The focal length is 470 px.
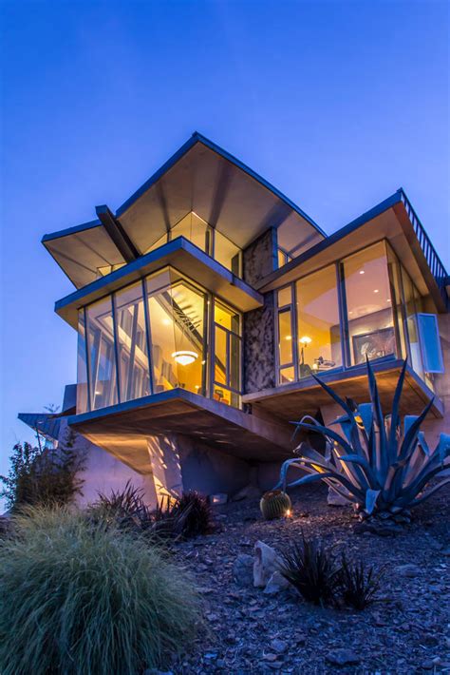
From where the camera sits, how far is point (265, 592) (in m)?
4.36

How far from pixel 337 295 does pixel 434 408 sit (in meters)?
3.50

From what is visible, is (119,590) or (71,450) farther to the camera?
(71,450)

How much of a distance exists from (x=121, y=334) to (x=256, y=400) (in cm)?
388

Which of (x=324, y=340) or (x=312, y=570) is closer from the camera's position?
(x=312, y=570)

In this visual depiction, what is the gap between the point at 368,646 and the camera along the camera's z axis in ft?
10.9

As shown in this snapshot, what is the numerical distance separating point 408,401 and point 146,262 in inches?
271

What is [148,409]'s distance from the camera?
10.5 metres

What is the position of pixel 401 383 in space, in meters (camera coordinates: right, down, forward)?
(2.54, 0.67, 6.73)

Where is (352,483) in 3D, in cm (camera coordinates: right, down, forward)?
(193, 220, 704)

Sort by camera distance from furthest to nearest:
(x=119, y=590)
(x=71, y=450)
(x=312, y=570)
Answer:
(x=71, y=450), (x=312, y=570), (x=119, y=590)

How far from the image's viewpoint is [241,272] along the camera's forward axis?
1464 cm

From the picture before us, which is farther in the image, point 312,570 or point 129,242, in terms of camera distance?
point 129,242

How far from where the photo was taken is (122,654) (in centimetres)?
314

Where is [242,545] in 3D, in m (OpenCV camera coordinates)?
(0.24, 2.83, 6.36)

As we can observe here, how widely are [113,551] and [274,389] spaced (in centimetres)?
794

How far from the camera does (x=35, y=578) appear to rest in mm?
3471

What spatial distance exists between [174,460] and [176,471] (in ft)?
0.90

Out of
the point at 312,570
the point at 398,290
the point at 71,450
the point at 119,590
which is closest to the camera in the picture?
the point at 119,590

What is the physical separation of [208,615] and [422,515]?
4335mm

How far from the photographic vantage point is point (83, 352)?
13.3m

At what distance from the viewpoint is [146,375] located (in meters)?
10.9

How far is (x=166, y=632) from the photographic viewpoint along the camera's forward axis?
11.4 feet
